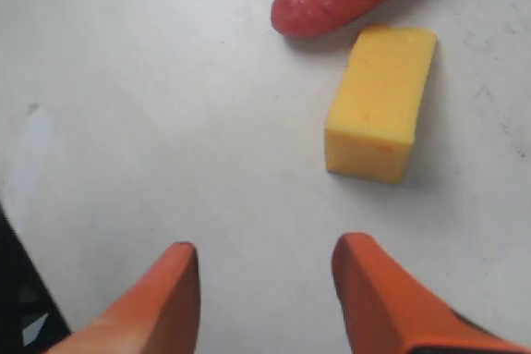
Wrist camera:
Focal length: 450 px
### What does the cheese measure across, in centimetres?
3.2 cm

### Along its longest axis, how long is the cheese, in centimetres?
6.7 cm

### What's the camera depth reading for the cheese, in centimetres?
17.4 cm

